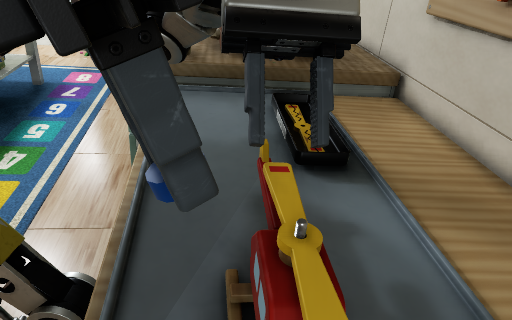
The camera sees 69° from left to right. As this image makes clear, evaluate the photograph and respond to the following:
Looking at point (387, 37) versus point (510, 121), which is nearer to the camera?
point (510, 121)

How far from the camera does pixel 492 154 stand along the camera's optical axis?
2.056ft

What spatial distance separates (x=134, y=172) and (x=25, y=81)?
111.42 inches

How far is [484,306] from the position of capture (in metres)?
0.367

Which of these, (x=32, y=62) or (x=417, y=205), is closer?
(x=417, y=205)

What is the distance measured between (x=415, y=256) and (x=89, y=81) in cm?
300.9

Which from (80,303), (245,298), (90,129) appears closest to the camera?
(245,298)

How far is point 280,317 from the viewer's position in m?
0.238

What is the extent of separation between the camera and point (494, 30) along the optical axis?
1.987ft

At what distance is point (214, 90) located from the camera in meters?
0.821

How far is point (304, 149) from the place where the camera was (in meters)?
0.605

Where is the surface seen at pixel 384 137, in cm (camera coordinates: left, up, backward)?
(-24.2, 4.2, -70.5)

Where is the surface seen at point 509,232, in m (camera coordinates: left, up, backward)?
(-0.323, -0.092, -0.477)

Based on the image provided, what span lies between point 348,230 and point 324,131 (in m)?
0.178

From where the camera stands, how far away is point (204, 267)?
369 millimetres

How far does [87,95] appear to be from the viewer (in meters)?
2.673

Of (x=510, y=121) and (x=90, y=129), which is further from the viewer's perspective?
(x=90, y=129)

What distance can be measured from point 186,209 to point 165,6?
3.49 inches

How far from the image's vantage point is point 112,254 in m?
0.384

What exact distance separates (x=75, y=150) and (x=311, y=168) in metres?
1.762

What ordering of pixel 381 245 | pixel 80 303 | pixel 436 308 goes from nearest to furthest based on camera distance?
1. pixel 436 308
2. pixel 381 245
3. pixel 80 303

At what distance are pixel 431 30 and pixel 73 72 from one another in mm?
2993

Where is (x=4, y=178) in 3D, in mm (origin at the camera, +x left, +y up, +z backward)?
(1143, -84, -1704)
